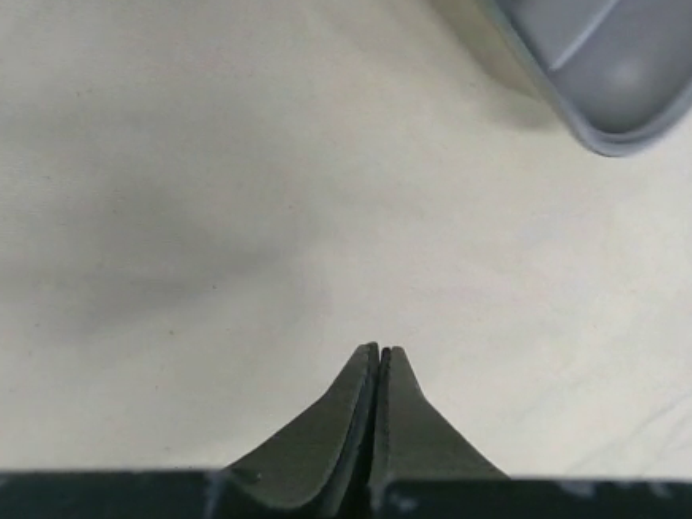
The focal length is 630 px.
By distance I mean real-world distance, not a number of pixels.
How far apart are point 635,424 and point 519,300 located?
0.463 ft

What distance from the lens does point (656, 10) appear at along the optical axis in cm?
18.4

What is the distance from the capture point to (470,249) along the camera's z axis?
210mm

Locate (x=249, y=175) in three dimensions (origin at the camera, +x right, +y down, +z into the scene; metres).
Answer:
(-0.024, -0.022, 0.165)

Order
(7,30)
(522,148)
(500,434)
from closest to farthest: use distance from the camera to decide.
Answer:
1. (7,30)
2. (522,148)
3. (500,434)

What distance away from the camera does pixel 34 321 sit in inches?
6.24

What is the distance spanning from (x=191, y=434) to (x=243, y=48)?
0.114 metres

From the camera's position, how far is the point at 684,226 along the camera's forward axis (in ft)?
0.843

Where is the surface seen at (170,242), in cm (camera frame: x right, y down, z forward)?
(-4.4, -0.4, 16.5)

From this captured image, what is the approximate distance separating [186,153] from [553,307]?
155mm

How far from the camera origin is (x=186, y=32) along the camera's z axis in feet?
0.474

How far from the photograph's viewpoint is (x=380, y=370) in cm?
12.2

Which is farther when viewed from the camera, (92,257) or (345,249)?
(345,249)

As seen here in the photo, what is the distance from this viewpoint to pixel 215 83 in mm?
152

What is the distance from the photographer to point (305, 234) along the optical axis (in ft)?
0.591

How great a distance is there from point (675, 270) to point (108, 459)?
0.786 ft

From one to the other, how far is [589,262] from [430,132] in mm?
99

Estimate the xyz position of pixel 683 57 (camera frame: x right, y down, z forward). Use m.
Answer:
(0.094, -0.057, 0.168)

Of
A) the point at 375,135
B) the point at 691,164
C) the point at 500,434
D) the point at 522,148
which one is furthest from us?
the point at 500,434

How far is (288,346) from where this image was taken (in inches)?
7.69

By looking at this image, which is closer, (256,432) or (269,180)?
(269,180)

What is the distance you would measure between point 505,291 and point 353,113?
9.5 cm

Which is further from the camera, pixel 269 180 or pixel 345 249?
pixel 345 249
